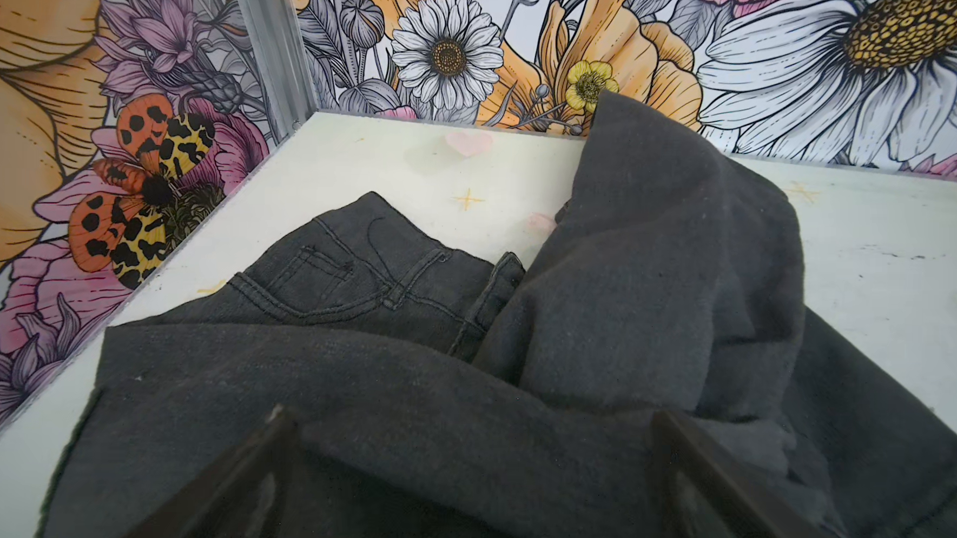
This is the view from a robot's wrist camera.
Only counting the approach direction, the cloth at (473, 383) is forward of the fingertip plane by 2.4 centimetres.
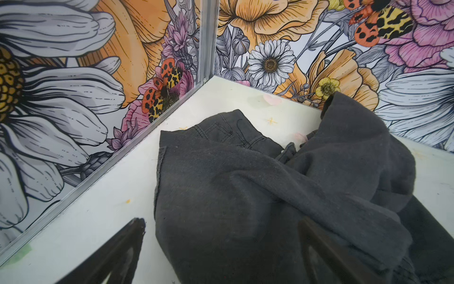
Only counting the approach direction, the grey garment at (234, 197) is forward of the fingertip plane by 5.9 centimetres.
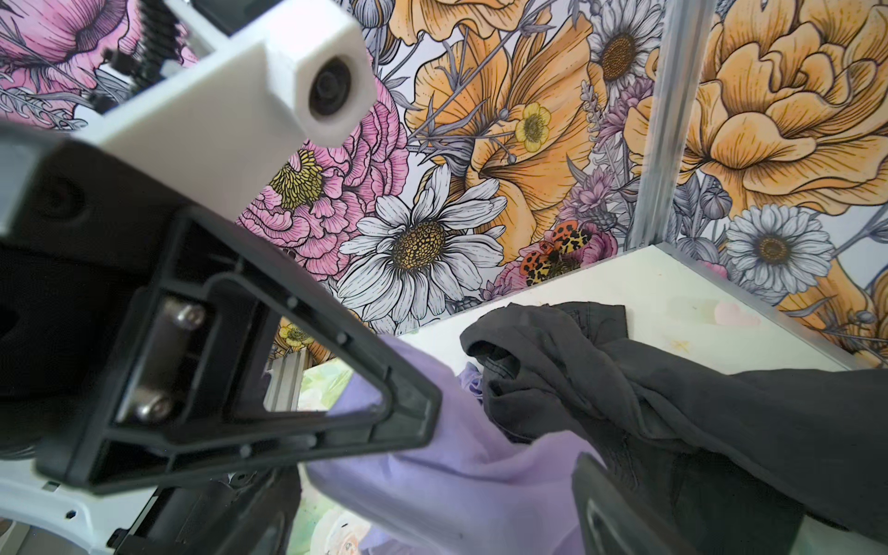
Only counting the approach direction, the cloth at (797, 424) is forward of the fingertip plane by 11.5 centimetres.
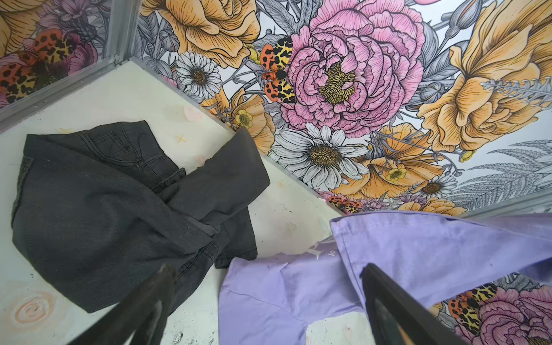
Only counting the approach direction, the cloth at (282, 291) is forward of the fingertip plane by 13.5 centimetres.
